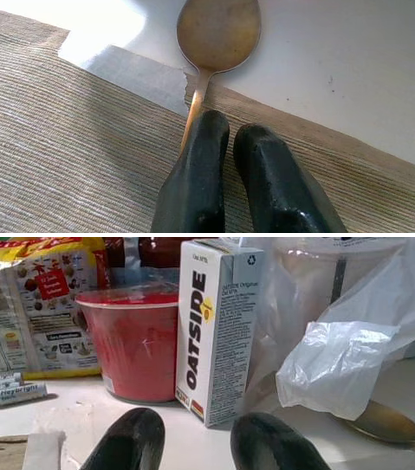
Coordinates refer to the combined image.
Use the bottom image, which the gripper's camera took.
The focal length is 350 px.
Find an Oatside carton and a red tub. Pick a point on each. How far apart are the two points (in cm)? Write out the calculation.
Oatside carton: at (216, 328), depth ≈ 21.1 cm
Red tub: at (135, 342), depth ≈ 26.0 cm
Difference across the image ≈ 5.4 cm
Depth difference = 26.0 − 21.1 = 4.9 cm
Total distance = √(difference across the image² + depth difference²) = √(5.4² + 4.9²) = 7.3 cm
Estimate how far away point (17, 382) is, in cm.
32.8
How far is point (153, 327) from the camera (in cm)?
25.2
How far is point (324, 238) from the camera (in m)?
0.22
